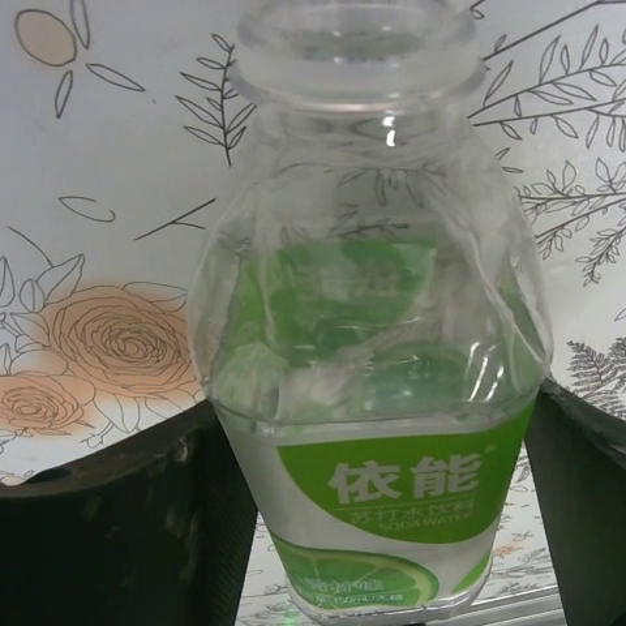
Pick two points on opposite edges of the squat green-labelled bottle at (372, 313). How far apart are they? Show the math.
True span ≈ 9.5 cm
Edge pixels: (189, 313), (547, 313)
Span in the image = 547 − 189 = 358 px
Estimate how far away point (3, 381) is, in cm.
14.4
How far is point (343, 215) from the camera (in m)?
0.11
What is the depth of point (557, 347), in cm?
15.2
